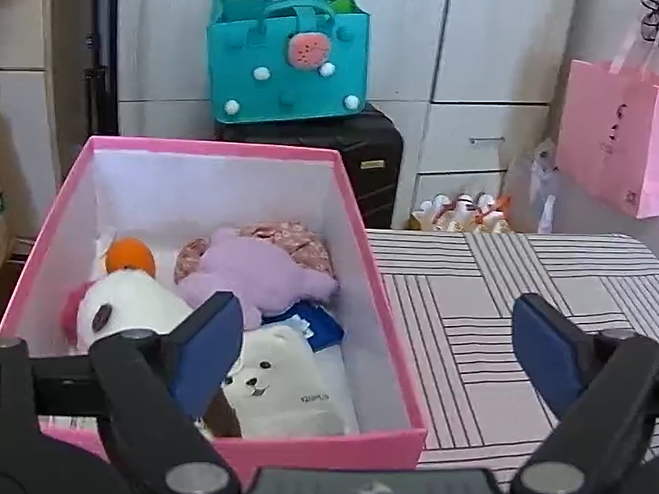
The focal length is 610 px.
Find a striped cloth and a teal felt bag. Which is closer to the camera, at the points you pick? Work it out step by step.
Striped cloth: pixel (455, 286), depth ≈ 52.7 cm
Teal felt bag: pixel (284, 59), depth ≈ 104.8 cm
Comparison: 52.7 < 104.8
Closer: striped cloth
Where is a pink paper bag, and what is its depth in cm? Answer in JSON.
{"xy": [622, 107], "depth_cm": 113.1}
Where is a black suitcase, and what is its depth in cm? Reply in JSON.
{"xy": [369, 143], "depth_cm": 113.6}
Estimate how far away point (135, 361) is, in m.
0.094
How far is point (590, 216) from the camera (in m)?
1.315
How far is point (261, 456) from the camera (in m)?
0.226
